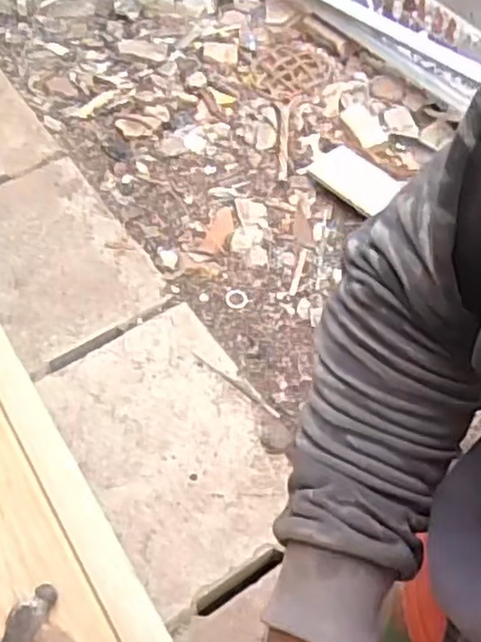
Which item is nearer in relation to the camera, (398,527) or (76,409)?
(398,527)

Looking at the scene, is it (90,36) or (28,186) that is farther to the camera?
(90,36)

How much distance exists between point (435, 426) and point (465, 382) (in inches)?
1.18

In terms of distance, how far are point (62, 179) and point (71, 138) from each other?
0.160 meters

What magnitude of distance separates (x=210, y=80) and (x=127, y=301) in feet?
2.670

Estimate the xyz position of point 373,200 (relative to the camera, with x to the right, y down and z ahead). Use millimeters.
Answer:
(336, -309, 1830)

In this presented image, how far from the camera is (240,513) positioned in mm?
1412

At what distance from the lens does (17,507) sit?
2.805 ft

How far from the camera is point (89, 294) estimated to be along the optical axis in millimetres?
1717

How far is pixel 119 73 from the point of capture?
7.101 feet

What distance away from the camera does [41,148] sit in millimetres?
1998

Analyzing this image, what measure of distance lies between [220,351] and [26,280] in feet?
1.715

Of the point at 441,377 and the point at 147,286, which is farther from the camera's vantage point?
the point at 147,286

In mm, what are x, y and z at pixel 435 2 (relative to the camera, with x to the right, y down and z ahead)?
(563, -926, 2074)

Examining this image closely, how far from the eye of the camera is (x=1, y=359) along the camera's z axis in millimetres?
1532

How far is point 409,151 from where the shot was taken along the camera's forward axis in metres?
1.949

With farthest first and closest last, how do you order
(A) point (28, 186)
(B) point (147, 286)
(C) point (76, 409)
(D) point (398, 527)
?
(A) point (28, 186)
(B) point (147, 286)
(C) point (76, 409)
(D) point (398, 527)

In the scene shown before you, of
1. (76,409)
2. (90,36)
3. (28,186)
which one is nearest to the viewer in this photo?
(76,409)

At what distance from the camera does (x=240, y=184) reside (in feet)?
6.283

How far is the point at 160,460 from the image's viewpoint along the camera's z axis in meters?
1.460

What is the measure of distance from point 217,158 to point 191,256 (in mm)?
339

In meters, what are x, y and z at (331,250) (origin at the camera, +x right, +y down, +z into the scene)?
(0.223, -0.177, 1.782)

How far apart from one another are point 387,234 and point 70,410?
122.7 centimetres
